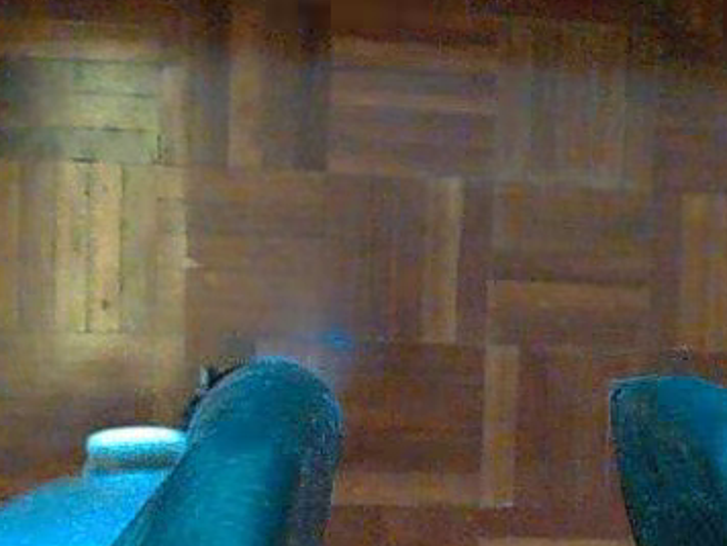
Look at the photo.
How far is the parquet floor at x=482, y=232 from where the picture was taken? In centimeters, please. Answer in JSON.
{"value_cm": 67.5}

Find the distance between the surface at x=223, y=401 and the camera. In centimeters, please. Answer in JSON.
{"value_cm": 8.0}

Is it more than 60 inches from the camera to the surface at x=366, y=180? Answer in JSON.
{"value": false}

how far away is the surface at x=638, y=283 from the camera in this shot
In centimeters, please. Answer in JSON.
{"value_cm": 67.4}

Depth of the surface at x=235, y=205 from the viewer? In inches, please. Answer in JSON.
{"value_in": 26.5}

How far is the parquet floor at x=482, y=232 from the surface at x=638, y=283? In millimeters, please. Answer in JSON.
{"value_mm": 138}

